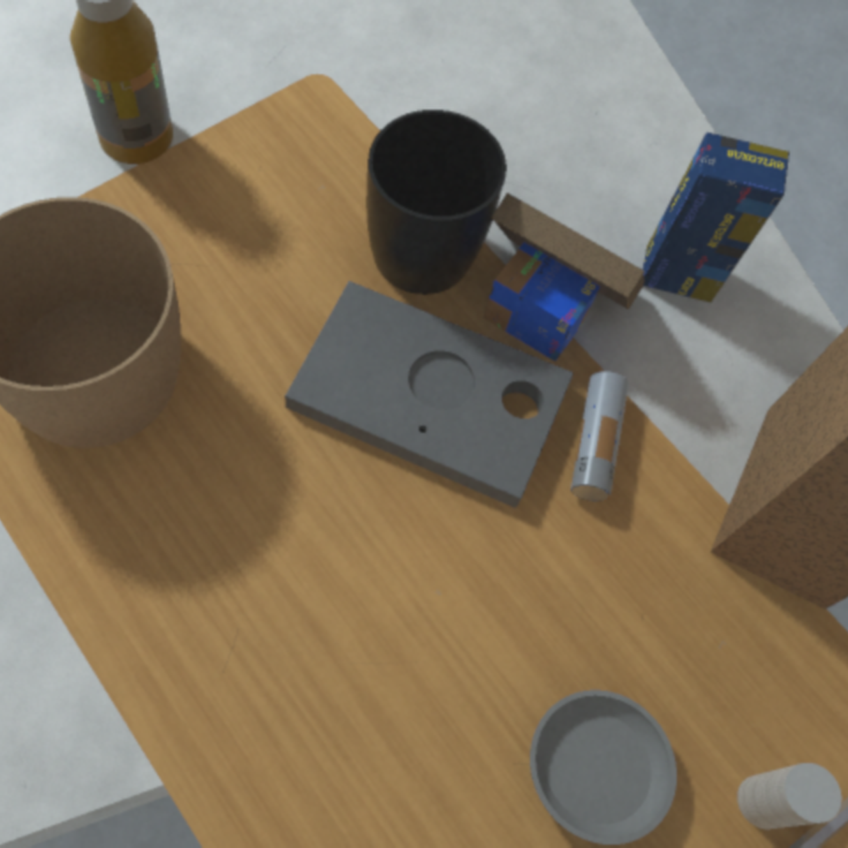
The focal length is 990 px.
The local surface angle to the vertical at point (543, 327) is 0 deg.
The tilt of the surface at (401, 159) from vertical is 3 deg.
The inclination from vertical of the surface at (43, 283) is 8 deg.
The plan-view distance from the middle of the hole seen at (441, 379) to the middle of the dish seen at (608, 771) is 8 in.
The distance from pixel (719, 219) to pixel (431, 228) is 6 in.
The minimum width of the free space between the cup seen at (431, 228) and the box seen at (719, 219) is 4 in.
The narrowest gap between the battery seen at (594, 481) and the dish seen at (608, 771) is 4 in.
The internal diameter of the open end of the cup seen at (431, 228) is 3 in.
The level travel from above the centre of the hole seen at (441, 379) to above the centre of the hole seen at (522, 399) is 2 in.
